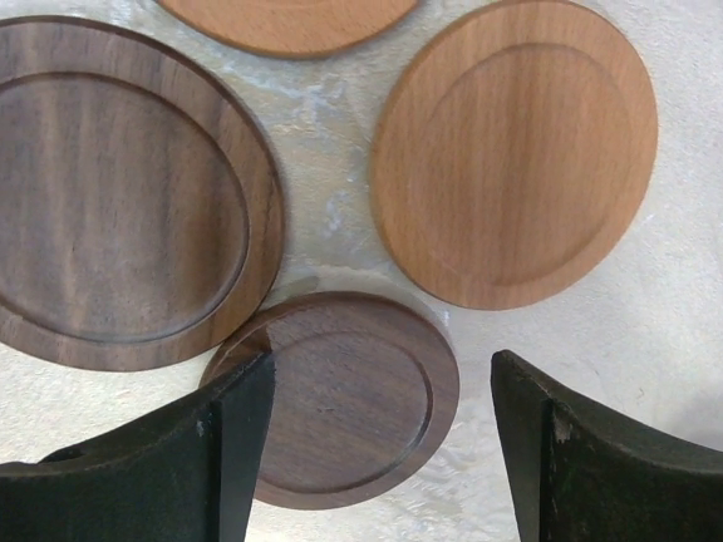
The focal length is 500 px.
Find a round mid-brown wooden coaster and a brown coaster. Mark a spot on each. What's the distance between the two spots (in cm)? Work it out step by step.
Round mid-brown wooden coaster: pixel (367, 373), depth ≈ 16.3 cm
Brown coaster: pixel (129, 226), depth ≈ 12.7 cm
Difference in the image plane ≈ 7.4 cm
Depth difference = 16.3 − 12.7 = 3.6 cm
Total distance = √(difference in the image plane² + depth difference²) = √(7.4² + 3.6²) = 8.2 cm
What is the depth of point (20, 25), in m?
0.10
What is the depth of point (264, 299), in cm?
14.6
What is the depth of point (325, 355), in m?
0.16
